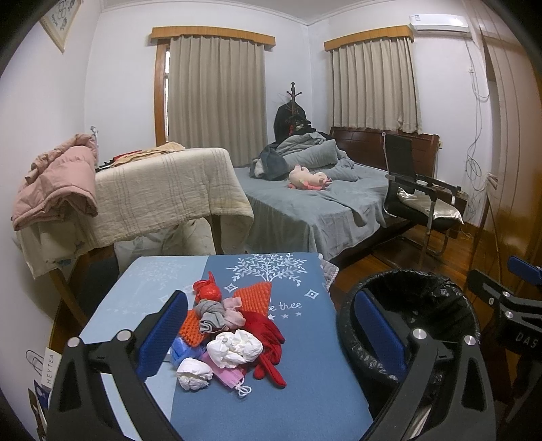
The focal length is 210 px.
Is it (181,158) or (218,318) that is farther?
(181,158)

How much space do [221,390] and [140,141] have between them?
2.736 metres

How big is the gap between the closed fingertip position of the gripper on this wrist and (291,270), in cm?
41.6

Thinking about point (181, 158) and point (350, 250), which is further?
point (350, 250)

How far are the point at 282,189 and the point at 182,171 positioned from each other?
82.3cm

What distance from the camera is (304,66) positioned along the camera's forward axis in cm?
275.4

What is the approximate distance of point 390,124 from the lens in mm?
2104

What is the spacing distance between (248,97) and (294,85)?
797 mm

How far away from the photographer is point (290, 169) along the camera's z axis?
1.797 metres

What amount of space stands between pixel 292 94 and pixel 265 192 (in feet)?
7.551

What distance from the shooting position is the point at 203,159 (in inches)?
29.52

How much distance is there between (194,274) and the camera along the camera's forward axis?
52.2 cm

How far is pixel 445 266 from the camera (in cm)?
121.4

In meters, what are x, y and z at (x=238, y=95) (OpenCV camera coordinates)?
(-0.460, -1.900, 2.433)

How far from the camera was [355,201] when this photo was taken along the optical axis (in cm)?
122.1

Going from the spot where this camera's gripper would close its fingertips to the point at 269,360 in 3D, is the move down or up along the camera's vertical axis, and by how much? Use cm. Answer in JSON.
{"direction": "down", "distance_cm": 16.9}

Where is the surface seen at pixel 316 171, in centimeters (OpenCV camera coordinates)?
(40.0, -53.0, 176.7)

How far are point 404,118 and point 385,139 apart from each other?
54.78 inches

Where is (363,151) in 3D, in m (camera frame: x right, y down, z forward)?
(1.330, -1.140, 2.612)

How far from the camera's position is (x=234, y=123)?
101.91 inches

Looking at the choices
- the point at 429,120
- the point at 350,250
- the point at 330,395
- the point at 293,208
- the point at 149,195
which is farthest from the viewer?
the point at 429,120

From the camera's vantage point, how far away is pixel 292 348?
0.323 metres

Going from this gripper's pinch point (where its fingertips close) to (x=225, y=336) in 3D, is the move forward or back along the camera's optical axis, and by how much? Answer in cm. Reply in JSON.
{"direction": "forward", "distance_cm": 15.0}

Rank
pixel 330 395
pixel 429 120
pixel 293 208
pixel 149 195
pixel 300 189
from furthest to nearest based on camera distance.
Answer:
pixel 429 120
pixel 300 189
pixel 293 208
pixel 149 195
pixel 330 395

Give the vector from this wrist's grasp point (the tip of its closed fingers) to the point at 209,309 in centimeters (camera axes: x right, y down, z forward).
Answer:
(-10.3, 9.7, 19.1)

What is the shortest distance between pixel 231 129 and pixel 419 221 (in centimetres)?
252.0

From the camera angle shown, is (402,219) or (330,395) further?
(402,219)
